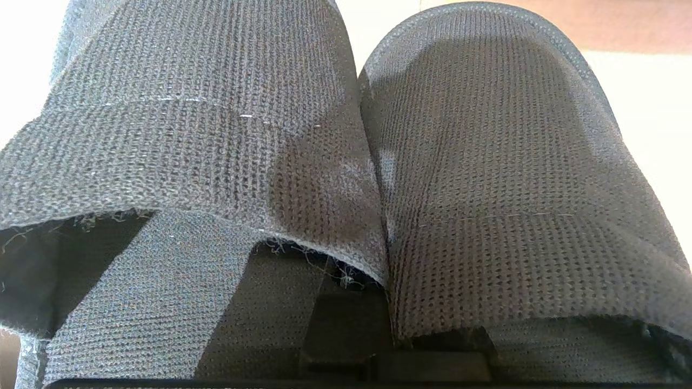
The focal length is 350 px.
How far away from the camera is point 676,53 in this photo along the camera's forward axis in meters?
0.448
